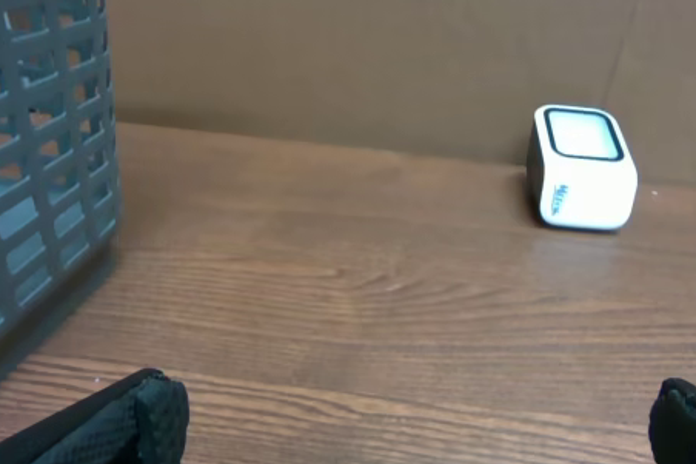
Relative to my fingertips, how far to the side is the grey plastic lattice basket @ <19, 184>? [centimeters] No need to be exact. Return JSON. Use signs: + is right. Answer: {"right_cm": -21}
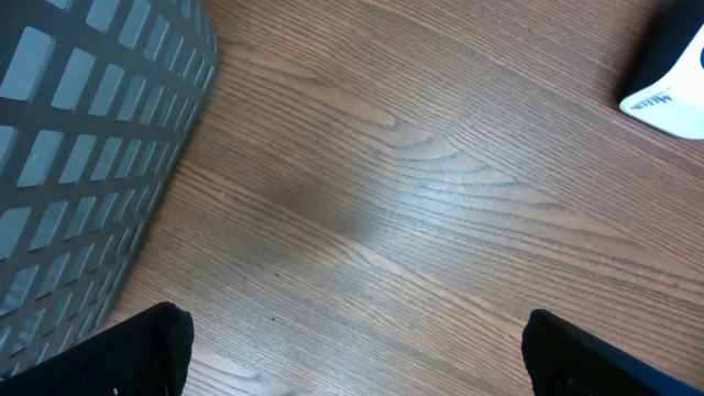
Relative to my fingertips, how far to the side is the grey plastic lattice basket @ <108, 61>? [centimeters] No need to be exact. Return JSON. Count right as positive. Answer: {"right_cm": -11}
